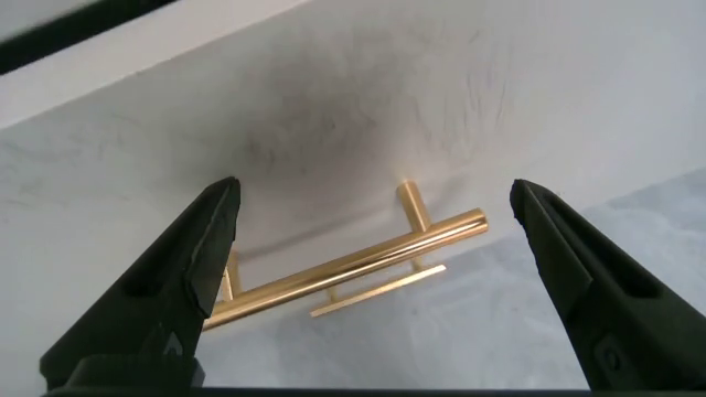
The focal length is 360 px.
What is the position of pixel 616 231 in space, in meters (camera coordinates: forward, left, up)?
(0.520, -0.390, -0.054)

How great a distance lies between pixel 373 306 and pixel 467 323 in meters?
0.15

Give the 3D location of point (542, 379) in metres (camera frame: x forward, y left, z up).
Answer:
(0.499, -0.271, -0.263)

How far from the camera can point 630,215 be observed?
52.9 cm

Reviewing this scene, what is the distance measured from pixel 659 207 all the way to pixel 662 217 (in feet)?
0.05

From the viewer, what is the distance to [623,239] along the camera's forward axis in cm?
51.4

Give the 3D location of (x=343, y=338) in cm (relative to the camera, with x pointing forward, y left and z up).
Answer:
(57.9, 1.2, -23.3)

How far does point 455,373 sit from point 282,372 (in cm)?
27.5

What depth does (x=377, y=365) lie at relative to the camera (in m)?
0.55

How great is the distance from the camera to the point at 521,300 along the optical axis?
1.752ft

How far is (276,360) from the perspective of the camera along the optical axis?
1.913 ft

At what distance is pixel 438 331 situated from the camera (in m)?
0.55

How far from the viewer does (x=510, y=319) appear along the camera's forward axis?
0.53 m

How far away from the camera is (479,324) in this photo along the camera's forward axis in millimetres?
537

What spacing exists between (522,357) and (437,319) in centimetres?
12.8

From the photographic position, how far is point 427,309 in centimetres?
56.2

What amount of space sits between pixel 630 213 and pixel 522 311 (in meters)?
0.22

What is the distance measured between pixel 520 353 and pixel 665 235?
0.27 meters
